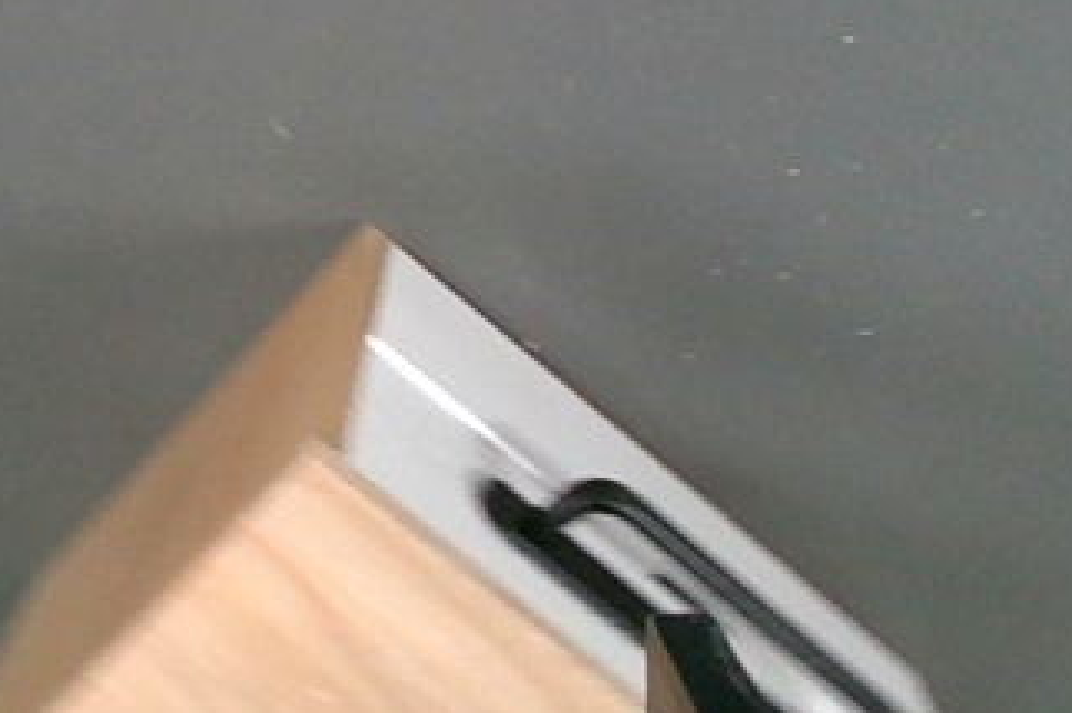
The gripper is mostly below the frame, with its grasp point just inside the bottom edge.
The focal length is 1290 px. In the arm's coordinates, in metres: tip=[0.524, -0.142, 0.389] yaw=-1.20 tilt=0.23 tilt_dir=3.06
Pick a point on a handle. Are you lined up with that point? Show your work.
Handle: pixel (698, 575)
Going straight down, the gripper lands at: (427, 96)
Gap right in the picture ≈ 0.098 m
Gap up in the picture ≈ -0.132 m
Picture right, in the arm's axes = (cos(yaw), sin(yaw)) = (cos(-1.20), sin(-1.20)) = (0.362, -0.932)
Picture up, in the arm's axes = (-sin(yaw), cos(yaw)) = (0.932, 0.362)
Move = gap right · picture right + gap up · picture up = 0.098 · (0.362, -0.932) + (-0.132) · (0.932, 0.362) = (-0.088, -0.139) m
Goal = tip + move = (0.524, -0.142) + (-0.088, -0.139) = (0.436, -0.281) m
Length of the move = √((-0.088)² + (-0.139)²) = 0.165 m
Lined up (within 0.02 m)? 0.165 ≥ 0.02, so no
